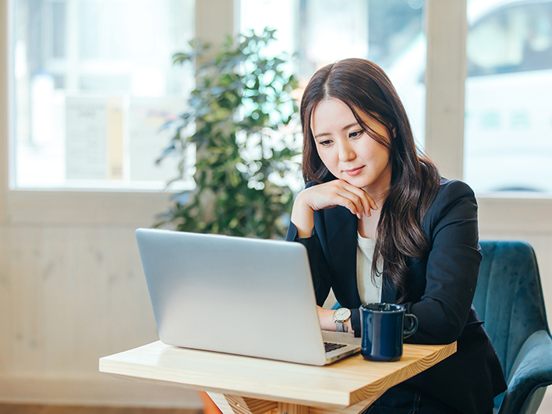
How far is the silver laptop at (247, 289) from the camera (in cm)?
225.9
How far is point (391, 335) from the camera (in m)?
2.27
